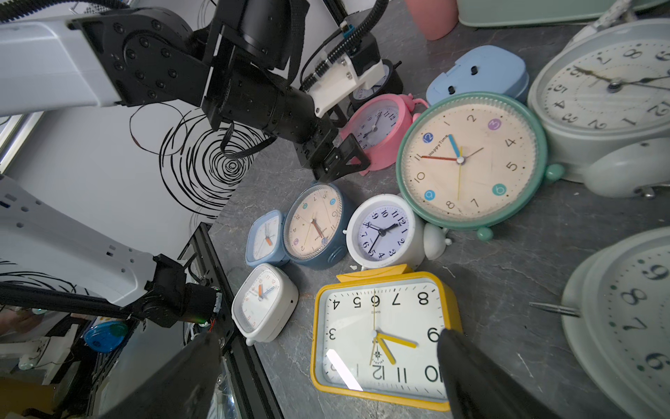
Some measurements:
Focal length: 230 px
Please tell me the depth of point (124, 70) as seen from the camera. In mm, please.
~189 mm
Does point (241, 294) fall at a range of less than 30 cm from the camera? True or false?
false
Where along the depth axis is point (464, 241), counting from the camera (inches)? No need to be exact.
~10 in
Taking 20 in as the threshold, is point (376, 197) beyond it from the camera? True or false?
false
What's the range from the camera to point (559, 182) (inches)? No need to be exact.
~8 in
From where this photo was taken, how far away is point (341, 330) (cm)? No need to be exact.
~26 cm
